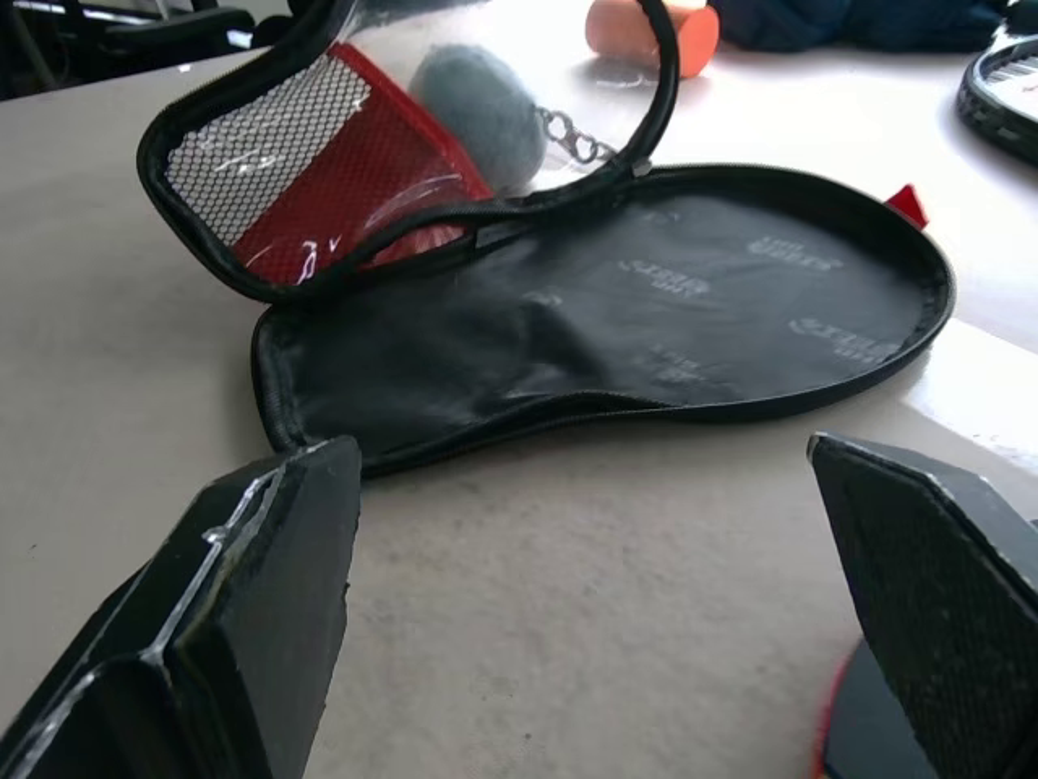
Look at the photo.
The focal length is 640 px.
<question>If a person looks straight into the lens, is the white logo on their left side relative to the grey ball?
[a] yes
[b] no</question>
<answer>[a]</answer>
<question>If the white logo gets towed away from the middle of the image, which side goes first, right or left?
[a] right
[b] left</question>
<answer>[a]</answer>
